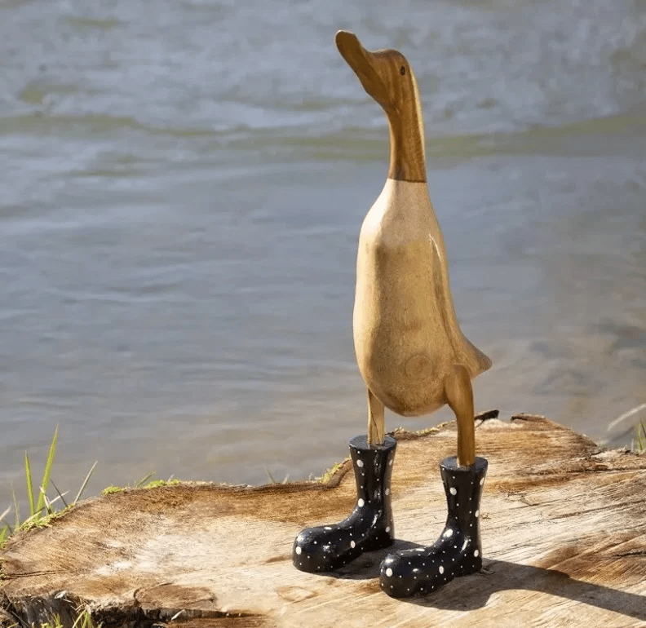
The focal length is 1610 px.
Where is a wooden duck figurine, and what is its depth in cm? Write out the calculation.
Location: (402, 353)
Opposite edges: (394, 51), (410, 594)
Apparent span = √((410 − 394)² + (594 − 51)²) = 543 px
Actual span ≈ 38.0 cm
Depth = focal length × actual span ÷ apparent span = 1610 × 38.0 ÷ 543 = 112.7 cm
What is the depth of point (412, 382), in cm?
112.5
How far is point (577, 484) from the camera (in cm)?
131.0
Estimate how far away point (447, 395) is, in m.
1.136
